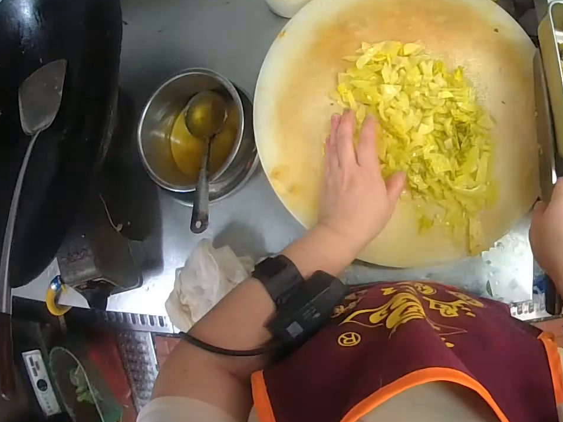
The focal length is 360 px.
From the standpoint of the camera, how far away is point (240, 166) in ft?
1.69

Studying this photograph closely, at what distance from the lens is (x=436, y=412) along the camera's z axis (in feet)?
0.55

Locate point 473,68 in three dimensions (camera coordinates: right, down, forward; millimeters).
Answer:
(232, -185, 383)

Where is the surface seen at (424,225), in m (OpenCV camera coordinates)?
(0.168, 0.018, 0.403)

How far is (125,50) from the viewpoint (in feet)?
1.85

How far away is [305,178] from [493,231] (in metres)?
0.24

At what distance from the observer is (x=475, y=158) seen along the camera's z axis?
371 mm

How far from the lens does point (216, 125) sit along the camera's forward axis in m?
0.51

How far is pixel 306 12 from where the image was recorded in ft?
1.38

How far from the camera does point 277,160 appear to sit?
43.6 cm

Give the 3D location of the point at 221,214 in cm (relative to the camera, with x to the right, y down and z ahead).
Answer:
(-9.0, 0.5, 53.5)

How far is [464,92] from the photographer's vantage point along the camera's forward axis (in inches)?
14.16

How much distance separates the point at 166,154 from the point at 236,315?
30.4 cm

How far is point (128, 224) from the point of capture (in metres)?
0.57

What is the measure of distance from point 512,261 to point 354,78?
0.34m
